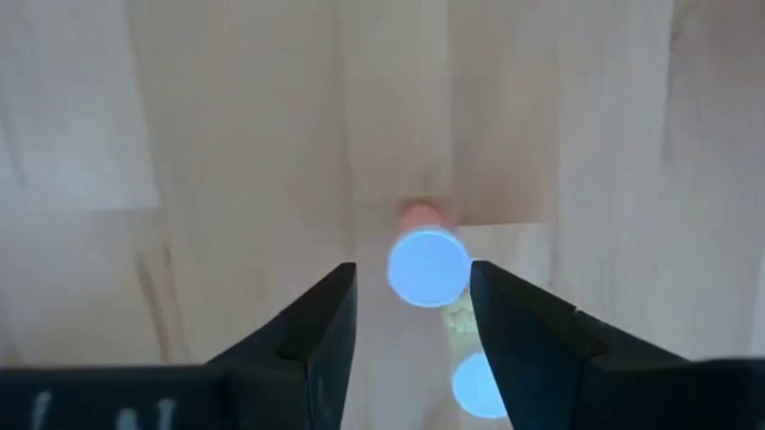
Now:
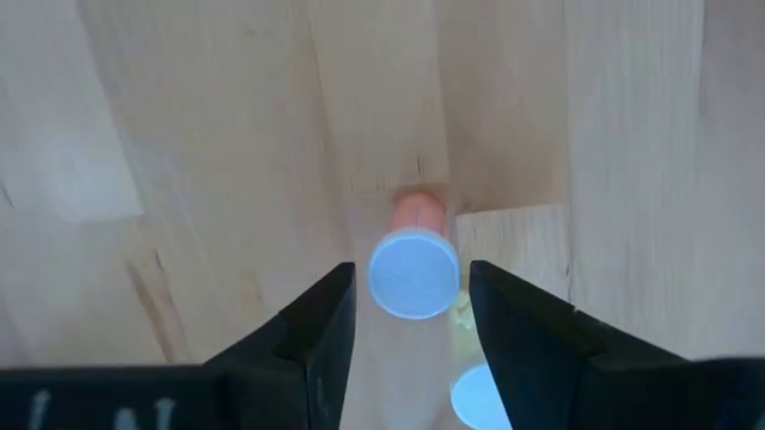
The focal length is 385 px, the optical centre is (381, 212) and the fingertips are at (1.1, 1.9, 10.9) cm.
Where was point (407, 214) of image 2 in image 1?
[413, 220]
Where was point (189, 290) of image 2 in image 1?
[194, 283]
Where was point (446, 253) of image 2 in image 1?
[459, 249]
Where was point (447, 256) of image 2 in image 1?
[460, 251]
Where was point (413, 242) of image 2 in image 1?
[431, 237]
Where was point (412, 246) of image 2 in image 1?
[429, 241]
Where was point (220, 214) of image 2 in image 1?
[234, 211]
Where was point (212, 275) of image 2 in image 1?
[219, 269]
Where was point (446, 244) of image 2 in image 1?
[459, 241]
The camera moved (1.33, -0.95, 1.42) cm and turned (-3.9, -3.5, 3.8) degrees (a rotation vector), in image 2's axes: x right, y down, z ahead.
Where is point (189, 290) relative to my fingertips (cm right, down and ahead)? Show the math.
Same point in image 1: (194, 283)
Lens distortion: small
Without the rotation = (194, 283) rotated by (3.9, 3.5, -3.8) degrees = (228, 266)
Parallax in x = 228 − 189 = 39 px
Pixels from centre = 228 − 381 = -153 px
Depth = (focal length × move right − pixels from centre × move ahead) / parallax = (385 × 1.33 − (-153) × 1.42) / 39 = (512.05 − (-217.26)) / 39 = 729.31 / 39 = 18.7 cm
Right of the camera = (x − centre x) × depth / focal length = (189 − 381) × 18.7 / 385 = -9.3 cm
Down from the camera = (y − centre y) × depth / focal length = (290 − 212) × 18.7 / 385 = 3.8 cm
Offset = (right, down, depth) − fingertips = (-9.3, 3.8, 18.7) − (1.1, 1.9, 10.9) = (-10.4, 1.9, 7.8) cm
Between the fingers? no
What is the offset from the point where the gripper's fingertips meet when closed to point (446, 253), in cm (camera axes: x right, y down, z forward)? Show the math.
Same point in image 1: (459, 249)
Lens distortion: small
Without the rotation = (459, 249) rotated by (3.9, 3.5, -3.8) degrees = (485, 217)
Parallax in x = 485 − 446 = 39 px
Pixels from centre = 485 − 381 = 104 px
Depth = (focal length × move right − pixels from centre × move ahead) / parallax = (385 × 1.33 − 104 × 1.42) / 39 = (512.05 − 147.68) / 39 = 364.37 / 39 = 9.3 cm
Right of the camera = (x − centre x) × depth / focal length = (446 − 381) × 9.3 / 385 = 1.6 cm
Down from the camera = (y − centre y) × depth / focal length = (253 − 212) × 9.3 / 385 = 1.0 cm
Offset = (right, down, depth) − fingertips = (1.6, 1.0, 9.3) − (1.1, 1.9, 10.9) = (0.5, -0.9, -1.6) cm
Between the fingers? maybe
